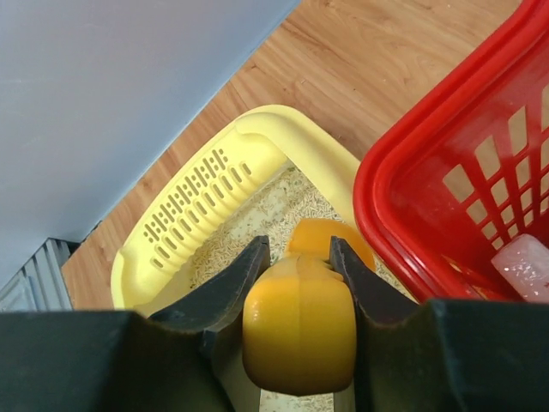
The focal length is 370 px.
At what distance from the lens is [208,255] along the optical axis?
0.45 metres

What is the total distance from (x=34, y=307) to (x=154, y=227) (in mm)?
359

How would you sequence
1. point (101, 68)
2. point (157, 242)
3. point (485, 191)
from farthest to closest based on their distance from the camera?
point (101, 68) → point (157, 242) → point (485, 191)

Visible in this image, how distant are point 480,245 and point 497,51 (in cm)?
12.3

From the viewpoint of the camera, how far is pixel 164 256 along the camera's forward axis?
37.7cm

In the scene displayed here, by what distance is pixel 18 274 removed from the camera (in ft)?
2.11

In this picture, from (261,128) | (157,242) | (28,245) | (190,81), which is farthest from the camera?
(28,245)

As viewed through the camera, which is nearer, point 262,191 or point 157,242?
point 157,242

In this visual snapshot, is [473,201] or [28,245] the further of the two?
[28,245]

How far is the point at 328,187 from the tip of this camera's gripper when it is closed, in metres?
0.11

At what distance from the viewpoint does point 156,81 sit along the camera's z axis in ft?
1.71

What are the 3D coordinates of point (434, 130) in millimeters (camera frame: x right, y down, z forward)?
(52, -25, 117)

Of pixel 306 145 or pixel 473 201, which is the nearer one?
pixel 473 201

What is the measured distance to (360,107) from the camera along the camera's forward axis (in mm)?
401

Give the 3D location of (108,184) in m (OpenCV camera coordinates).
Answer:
(-0.265, -0.034, 0.606)

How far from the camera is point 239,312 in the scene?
85 mm

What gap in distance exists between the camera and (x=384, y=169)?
0.389 ft

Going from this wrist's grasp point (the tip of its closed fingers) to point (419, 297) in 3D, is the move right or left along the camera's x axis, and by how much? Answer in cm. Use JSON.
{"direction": "right", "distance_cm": 3.9}

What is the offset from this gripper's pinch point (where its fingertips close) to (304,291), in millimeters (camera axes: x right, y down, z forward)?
(3, 2, -67)

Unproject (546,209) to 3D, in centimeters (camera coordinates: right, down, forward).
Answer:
(18.2, 0.2, 23.3)

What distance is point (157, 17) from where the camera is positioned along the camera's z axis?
463mm

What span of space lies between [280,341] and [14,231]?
0.64 m

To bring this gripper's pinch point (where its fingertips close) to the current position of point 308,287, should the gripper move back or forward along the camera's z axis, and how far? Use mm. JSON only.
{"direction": "back", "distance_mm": 66}

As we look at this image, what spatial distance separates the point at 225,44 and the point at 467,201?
18.30 inches

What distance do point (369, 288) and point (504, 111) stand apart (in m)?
0.09

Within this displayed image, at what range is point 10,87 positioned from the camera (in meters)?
0.44

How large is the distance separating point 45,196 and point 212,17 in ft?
1.17
